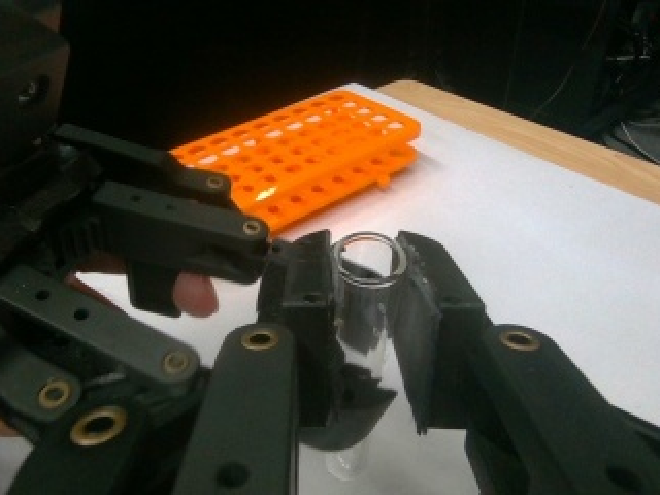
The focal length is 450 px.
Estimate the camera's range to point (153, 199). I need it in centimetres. about 12.3 centimetres
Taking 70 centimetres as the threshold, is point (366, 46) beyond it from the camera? yep
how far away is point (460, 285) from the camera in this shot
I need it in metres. about 0.082 metres
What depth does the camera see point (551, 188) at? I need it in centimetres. about 39.2 centimetres
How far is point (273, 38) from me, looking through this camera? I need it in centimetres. about 118.9 centimetres
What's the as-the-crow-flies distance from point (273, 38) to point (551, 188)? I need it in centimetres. about 100.6 centimetres
